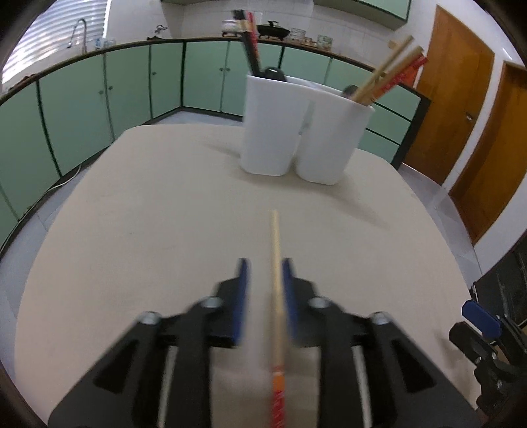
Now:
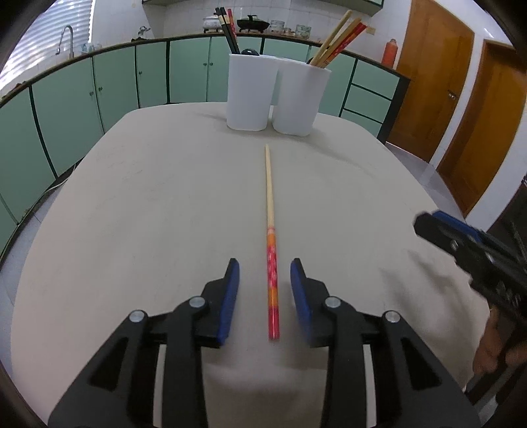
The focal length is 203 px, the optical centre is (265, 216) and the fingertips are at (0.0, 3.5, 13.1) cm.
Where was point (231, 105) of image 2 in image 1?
[248, 141]
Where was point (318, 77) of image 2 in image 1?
[358, 116]
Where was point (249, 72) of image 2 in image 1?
[275, 103]
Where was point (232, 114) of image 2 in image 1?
[249, 153]
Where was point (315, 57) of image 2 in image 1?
[360, 91]
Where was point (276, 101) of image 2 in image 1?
[303, 140]
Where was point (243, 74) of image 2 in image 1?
[268, 105]
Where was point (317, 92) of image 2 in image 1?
[355, 133]
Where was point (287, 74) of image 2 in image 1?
[320, 109]
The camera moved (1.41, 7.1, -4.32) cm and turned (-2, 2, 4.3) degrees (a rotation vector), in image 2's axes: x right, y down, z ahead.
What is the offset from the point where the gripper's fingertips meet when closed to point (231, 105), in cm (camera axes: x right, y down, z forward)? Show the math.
Match in image 1: (248, 141)
Lens distortion: too large to triangulate
Estimated depth ~ 26.3 cm
Right of the camera ~ -4.9 cm
Down from the camera ~ -16.2 cm
Offset = (right, down, depth) - fingertips = (-4.9, -16.2, 26.3) - (0.0, 3.5, 13.1) = (-4.9, -19.7, 13.2) cm
Between the fingers? no
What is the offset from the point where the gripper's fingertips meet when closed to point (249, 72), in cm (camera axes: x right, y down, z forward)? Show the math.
Match in image 1: (275, 103)
Lens distortion: too large to triangulate
Estimated depth ~ 22.1 cm
Right of the camera ~ -2.0 cm
Down from the camera ~ -19.1 cm
Offset = (right, down, depth) - fingertips = (-2.0, -19.1, 22.1) - (0.0, 3.5, 13.1) = (-2.0, -22.6, 9.0) cm
Between the fingers? no
